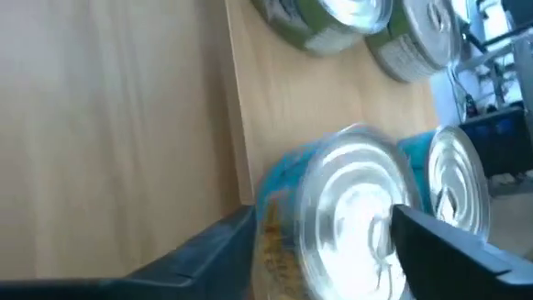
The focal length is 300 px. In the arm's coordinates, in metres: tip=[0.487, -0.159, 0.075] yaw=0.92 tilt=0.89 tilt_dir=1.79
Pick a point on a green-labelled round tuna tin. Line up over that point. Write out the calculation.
Green-labelled round tuna tin: at (415, 47)
Where the gripper would land: (320, 216)
Offset right in the picture ≈ 0.084 m
Offset up in the picture ≈ 0.114 m
Picture right, in the arm's axes = (cos(yaw), sin(yaw)) = (cos(0.92), sin(0.92)) = (0.606, 0.796)
Picture up, in the arm's axes = (-sin(yaw), cos(yaw)) = (-0.796, 0.606)
Move = offset right * picture right + offset up * picture up = 0.084 * (0.606, 0.796) + 0.114 * (-0.796, 0.606) = (-0.040, 0.136) m
Target = tip + move = (0.487, -0.159) + (-0.040, 0.136) = (0.447, -0.023) m
Length of the move = sqrt((-0.040)^2 + 0.136^2) = 0.142 m
Lined up already (within 0.02 m)? 0.142 >= 0.02, so no
